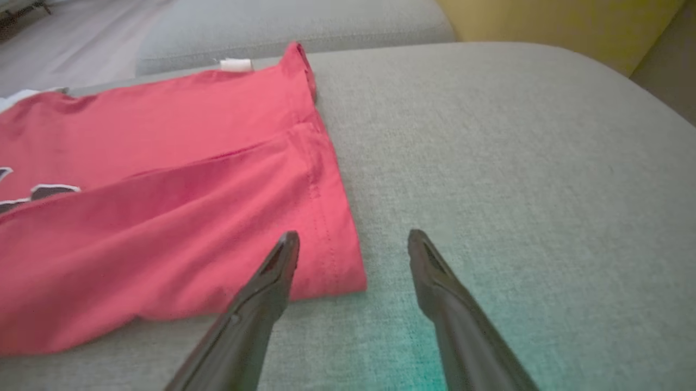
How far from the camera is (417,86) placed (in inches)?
8.76

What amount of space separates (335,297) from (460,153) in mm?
120

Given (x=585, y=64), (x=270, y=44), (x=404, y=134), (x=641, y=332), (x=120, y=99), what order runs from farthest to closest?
(x=270, y=44), (x=585, y=64), (x=120, y=99), (x=404, y=134), (x=641, y=332)

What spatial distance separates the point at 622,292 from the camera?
0.118m

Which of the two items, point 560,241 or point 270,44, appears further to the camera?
point 270,44

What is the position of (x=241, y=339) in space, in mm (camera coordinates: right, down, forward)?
(-26, 30, 65)

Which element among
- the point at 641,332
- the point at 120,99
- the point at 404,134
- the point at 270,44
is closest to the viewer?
the point at 641,332

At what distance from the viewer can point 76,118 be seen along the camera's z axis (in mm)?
207

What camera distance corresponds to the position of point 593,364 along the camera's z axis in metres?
0.102

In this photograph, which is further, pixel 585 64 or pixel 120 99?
pixel 585 64

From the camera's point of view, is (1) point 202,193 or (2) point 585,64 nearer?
(1) point 202,193

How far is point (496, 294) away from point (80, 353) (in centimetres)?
18.1

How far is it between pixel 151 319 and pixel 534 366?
0.512 ft

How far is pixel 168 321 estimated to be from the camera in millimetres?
114

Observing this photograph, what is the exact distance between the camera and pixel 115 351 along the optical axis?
10.7cm

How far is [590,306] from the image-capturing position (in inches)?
4.52

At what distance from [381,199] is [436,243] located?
0.125 feet

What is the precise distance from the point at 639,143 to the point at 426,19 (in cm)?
37.1

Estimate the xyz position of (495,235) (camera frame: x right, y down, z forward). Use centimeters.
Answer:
(7.5, 0.9, 13.5)

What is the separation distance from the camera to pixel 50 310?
10.4 centimetres

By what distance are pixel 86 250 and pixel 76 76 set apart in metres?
1.662

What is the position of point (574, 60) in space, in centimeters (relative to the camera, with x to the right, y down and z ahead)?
(24.5, -17.1, 27.9)

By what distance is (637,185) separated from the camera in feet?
0.511
